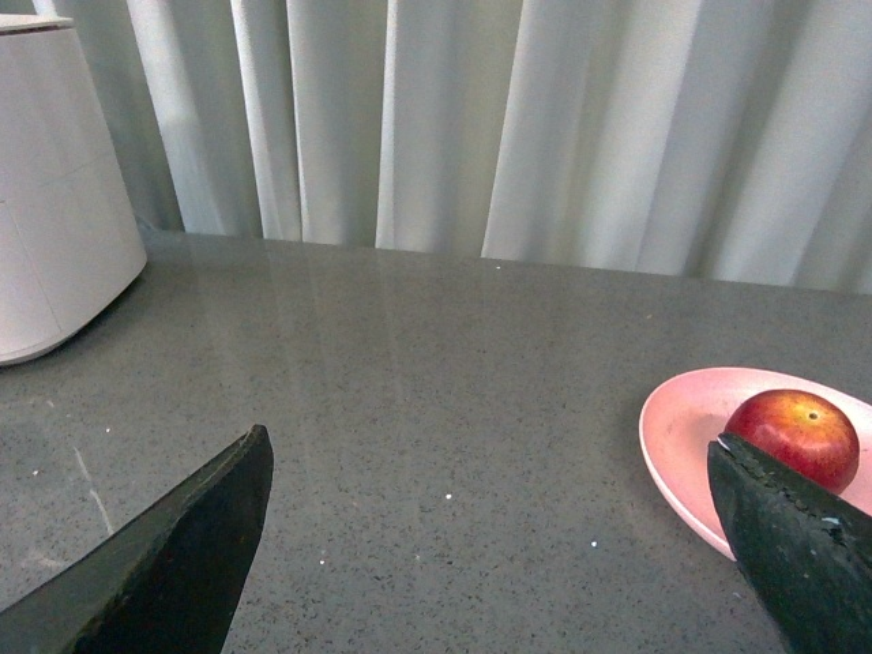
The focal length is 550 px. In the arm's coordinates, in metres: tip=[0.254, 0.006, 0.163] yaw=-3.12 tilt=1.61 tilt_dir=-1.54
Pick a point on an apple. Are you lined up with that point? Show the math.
Apple: pixel (795, 425)
Going straight down, the gripper lands: below the image
Gap right in the image ≈ 0.237 m
Gap up in the image ≈ 0.211 m
Image right, in the arm's axes = (cos(yaw), sin(yaw)) = (cos(-3.12), sin(-3.12)) = (-1.000, -0.022)
Image up, in the arm's axes = (-sin(yaw), cos(yaw)) = (0.022, -1.000)
Move = gap right * image right + gap up * image up = 0.237 * (-1.000, -0.022) + 0.211 * (0.022, -1.000) = (-0.232, -0.216) m
Goal = tip + move = (0.254, 0.006) + (-0.232, -0.216) = (0.022, -0.210) m
Length of the move = sqrt((-0.232)^2 + (-0.216)^2) = 0.317 m
Lined up (within 0.02 m)? 0.317 >= 0.02, so no
